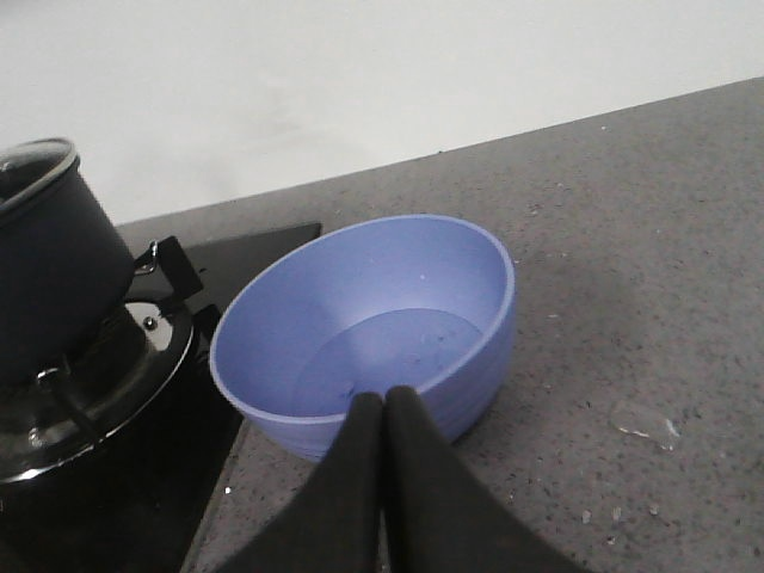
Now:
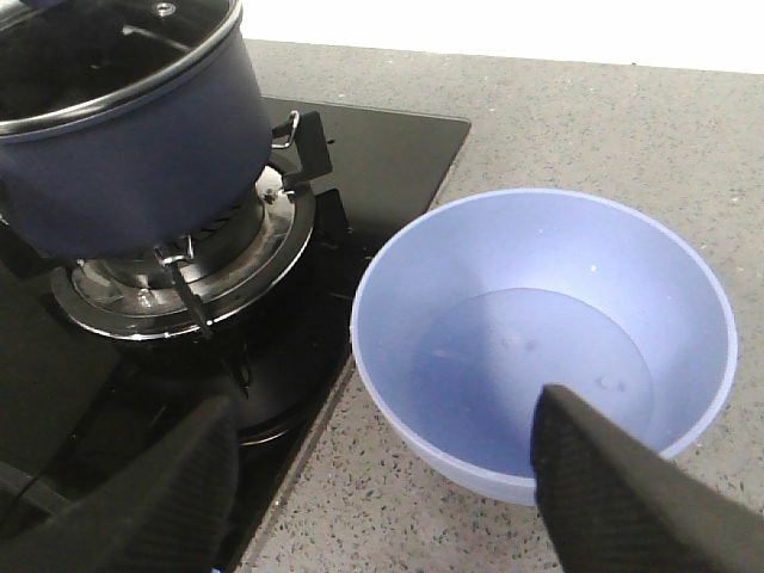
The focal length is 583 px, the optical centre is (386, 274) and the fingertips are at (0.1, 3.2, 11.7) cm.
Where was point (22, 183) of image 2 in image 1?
out of view
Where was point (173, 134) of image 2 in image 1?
[25, 259]
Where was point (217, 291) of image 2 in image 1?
[106, 409]
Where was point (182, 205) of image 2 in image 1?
[48, 323]
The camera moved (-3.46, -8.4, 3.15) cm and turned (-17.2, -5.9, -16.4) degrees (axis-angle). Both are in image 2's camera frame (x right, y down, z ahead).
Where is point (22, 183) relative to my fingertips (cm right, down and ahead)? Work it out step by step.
Same point in image 1: out of view, so can't triangulate
Depth by eye ~ 26.4 cm
Right of the camera ~ -16.3 cm
Down from the camera ~ -4.1 cm
From the fingertips = (right, down, depth) - fingertips = (-16.3, -4.1, 26.4) - (0.1, 3.2, 11.7) = (-16.4, -7.3, 14.7) cm
Is that point where the fingertips would close? no
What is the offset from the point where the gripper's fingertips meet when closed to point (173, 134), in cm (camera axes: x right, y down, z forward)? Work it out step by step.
Same point in image 1: (25, 259)
Lens distortion: small
Corrected for the turn = (25, 259) rotated by (17.2, 5.9, 16.4) degrees = (123, -13)
Disparity in y = -13 - 134 = -147 px
Pixels from centre = -13 - 274 = -287 px
Depth = (focal length * move down - pixels from centre * move ahead) / disparity = (583 * (-8.4) - (-287) * 3.15) / (-147) = (-4897.2 - (-904.05)) / (-147) = -3993.15 / (-147) = 27.2 cm
Right of the camera = (x - centre x) * depth / focal length = (173 - 386) * 27.2 / 583 = -9.9 cm
Down from the camera = (y - centre y) * depth / focal length = (134 - 274) * 27.2 / 583 = -6.5 cm
From the fingertips = (right, down, depth) - fingertips = (-9.9, -6.5, 27.2) - (0.1, 3.2, 11.7) = (-10.0, -9.7, 15.5) cm
Is that point where the fingertips would close? no
